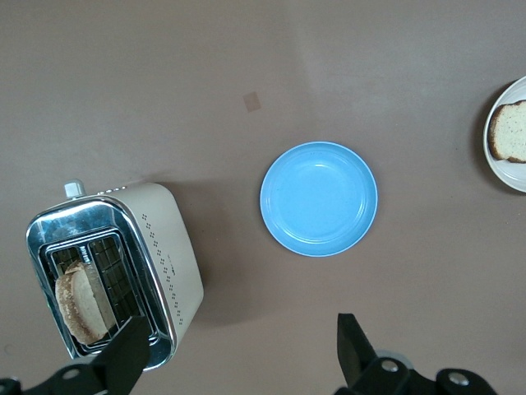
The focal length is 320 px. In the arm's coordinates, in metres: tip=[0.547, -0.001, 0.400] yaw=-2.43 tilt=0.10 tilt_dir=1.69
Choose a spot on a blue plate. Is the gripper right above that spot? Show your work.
Blue plate: at (318, 199)
Where the gripper would land: (272, 197)
Offset right in the picture: about 0.081 m
Offset up in the picture: about -0.006 m
Picture right, in the arm's axes = (cos(yaw), sin(yaw)) = (cos(-2.43), sin(-2.43)) = (-0.757, -0.653)
Picture up, in the arm's axes = (-sin(yaw), cos(yaw)) = (0.653, -0.757)
Move = offset right * picture right + offset up * picture up = 0.081 * (-0.757, -0.653) + (-0.006) * (0.653, -0.757) = (-0.065, -0.048) m
Goal = tip + move = (0.547, -0.001) + (-0.065, -0.048) = (0.482, -0.049) m
Distance to move = sqrt((-0.065)^2 + (-0.048)^2) = 0.081 m
Lined up (within 0.02 m)? 0.081 >= 0.02, so no
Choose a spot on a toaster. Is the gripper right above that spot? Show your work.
Toaster: at (126, 232)
Where the gripper would land: (272, 197)
Offset right in the picture: about -0.178 m
Offset up in the picture: about -0.015 m
Picture right, in the arm's axes = (cos(yaw), sin(yaw)) = (cos(-2.43), sin(-2.43)) = (-0.757, -0.653)
Picture up, in the arm's axes = (-sin(yaw), cos(yaw)) = (0.653, -0.757)
Move = offset right * picture right + offset up * picture up = -0.178 * (-0.757, -0.653) + (-0.015) * (0.653, -0.757) = (0.125, 0.128) m
Goal = tip + move = (0.547, -0.001) + (0.125, 0.128) = (0.672, 0.127) m
Distance to move = sqrt(0.125^2 + 0.128^2) = 0.179 m
Lined up (within 0.02 m)? 0.179 >= 0.02, so no
